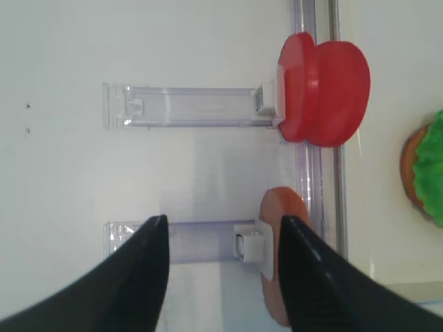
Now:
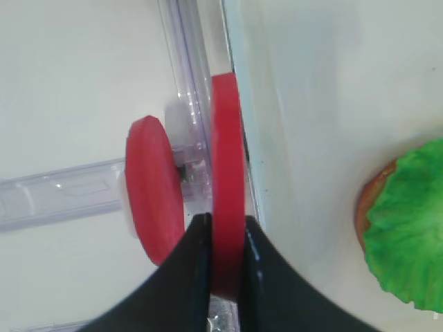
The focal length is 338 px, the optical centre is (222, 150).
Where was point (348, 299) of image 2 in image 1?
[393, 233]
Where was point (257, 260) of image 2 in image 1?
on the gripper
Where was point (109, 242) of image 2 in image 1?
[218, 152]
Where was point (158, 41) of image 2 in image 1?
[287, 15]
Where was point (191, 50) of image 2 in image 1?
[307, 25]
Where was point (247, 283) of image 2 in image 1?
on the gripper
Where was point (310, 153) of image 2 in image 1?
[375, 109]
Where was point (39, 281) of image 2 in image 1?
[152, 176]
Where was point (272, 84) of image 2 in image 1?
hidden
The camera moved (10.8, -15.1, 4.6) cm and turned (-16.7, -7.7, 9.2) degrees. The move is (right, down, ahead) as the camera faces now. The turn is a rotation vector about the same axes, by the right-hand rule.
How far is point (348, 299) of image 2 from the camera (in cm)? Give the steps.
Match in image 1: (393, 233)
Lens distortion: small
With the camera's turn undone = (393, 233) rotated by (16.7, 7.7, -9.2) degrees = (455, 102)
Disparity in y = 102 - 299 = -197 px
Pixels from centre = 102 - 150 = -48 px
Depth = (focal length * move down - pixels from centre * move ahead) / disparity = (338 * (-15.1) - (-48) * 4.6) / (-197) = (-5103.8 - (-220.8)) / (-197) = -4883 / (-197) = 24.8 cm
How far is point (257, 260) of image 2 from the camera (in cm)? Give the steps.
Match in image 1: it moves with the camera, so can't triangulate
Depth ~ 8.6 cm
